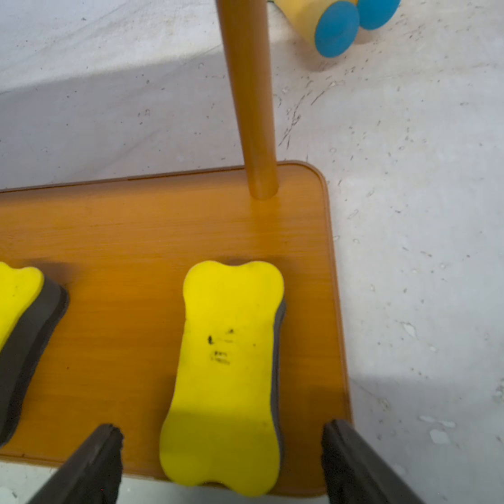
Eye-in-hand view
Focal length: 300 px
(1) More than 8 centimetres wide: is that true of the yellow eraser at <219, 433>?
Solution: No.
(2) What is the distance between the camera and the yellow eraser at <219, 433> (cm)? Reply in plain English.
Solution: Maybe 9.4 centimetres.
